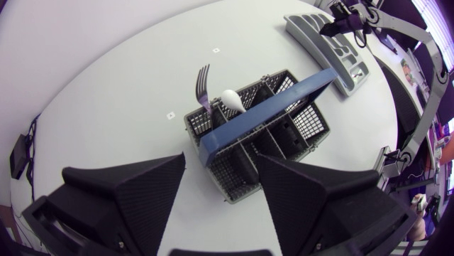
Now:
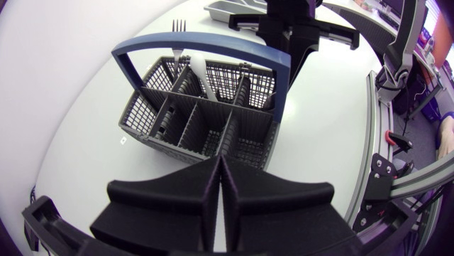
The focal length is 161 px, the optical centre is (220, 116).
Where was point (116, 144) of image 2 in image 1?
[161, 117]
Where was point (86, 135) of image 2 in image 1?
[124, 90]
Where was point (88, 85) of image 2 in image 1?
[138, 35]
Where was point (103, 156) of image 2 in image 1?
[142, 122]
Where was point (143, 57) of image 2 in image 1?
[210, 36]
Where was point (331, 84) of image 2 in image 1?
[355, 143]
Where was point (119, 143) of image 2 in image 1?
[165, 117]
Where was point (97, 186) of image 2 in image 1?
[125, 149]
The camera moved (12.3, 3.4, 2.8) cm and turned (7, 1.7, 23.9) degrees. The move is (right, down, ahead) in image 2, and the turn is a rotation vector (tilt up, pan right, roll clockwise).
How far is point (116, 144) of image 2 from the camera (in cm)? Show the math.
In image 1: (161, 117)
Lens distortion: too large to triangulate
Depth ≈ 32.9 cm
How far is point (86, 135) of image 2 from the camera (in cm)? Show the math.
In image 1: (124, 90)
Lens distortion: too large to triangulate
Depth ≈ 35.4 cm
